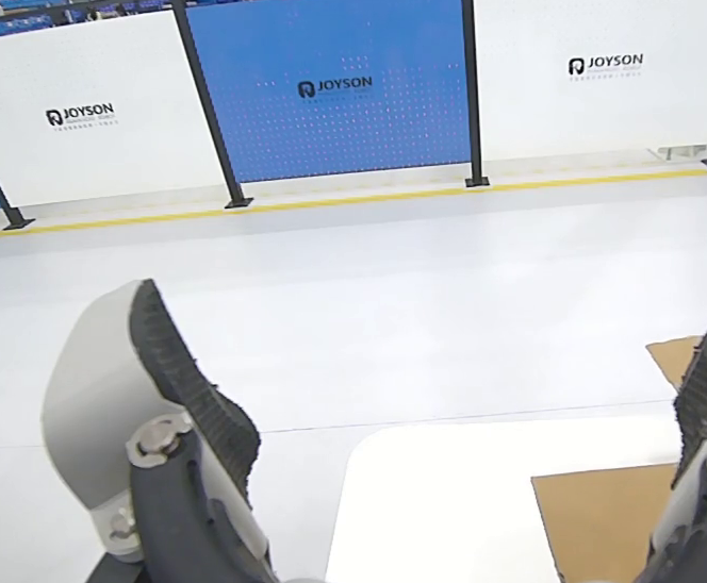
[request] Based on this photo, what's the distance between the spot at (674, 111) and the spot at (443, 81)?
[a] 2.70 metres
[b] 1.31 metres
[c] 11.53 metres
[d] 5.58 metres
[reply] b
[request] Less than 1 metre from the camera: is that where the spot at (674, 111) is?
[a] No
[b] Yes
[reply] a
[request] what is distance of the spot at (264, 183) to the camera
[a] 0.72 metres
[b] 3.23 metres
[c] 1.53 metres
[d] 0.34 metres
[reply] b
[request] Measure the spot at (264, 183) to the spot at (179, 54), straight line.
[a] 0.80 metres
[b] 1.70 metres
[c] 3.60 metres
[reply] a
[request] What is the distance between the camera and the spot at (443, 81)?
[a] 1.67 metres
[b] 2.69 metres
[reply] b
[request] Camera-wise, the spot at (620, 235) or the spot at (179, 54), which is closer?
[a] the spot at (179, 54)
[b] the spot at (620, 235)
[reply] b
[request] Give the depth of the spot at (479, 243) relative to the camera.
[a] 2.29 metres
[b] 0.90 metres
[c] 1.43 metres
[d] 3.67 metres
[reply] a
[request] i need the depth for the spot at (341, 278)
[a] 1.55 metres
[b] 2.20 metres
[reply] b
